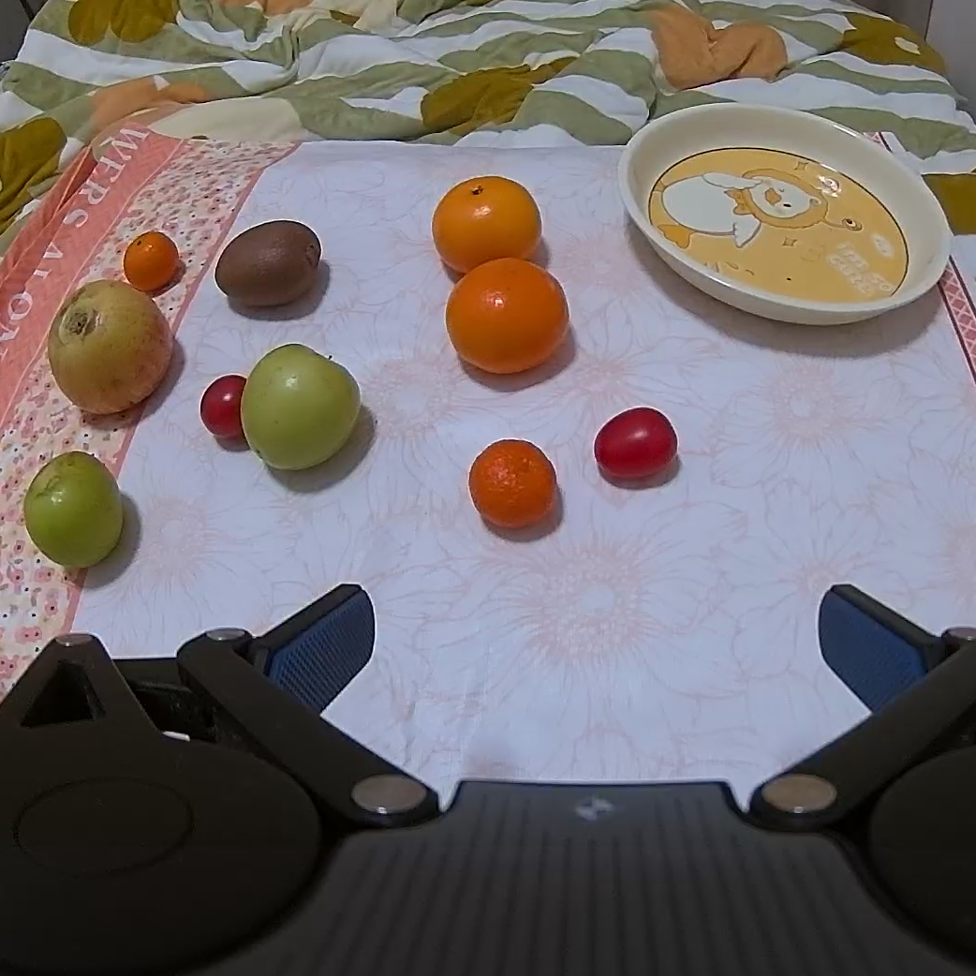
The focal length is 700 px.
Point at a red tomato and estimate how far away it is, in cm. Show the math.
Location: (636, 444)
Endpoints: (598, 464), (671, 427)
Span in pixels = √((671 − 598)² + (464 − 427)²) = 82 px
Real span ≈ 3.5 cm
Distance = focal length × real span / span in pixels = 700 × 3.5 / 82 = 29.9 cm
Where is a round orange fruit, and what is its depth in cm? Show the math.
Location: (490, 215)
Endpoints: (432, 234), (538, 210)
Span in pixels = √((538 − 432)² + (234 − 210)²) = 109 px
Real span ≈ 5.7 cm
Distance = focal length × real span / span in pixels = 700 × 5.7 / 109 = 36.6 cm
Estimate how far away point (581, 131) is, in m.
0.72
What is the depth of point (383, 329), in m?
0.35
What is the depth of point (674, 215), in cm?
40.5
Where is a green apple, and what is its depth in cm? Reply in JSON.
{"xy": [298, 410], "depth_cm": 27.5}
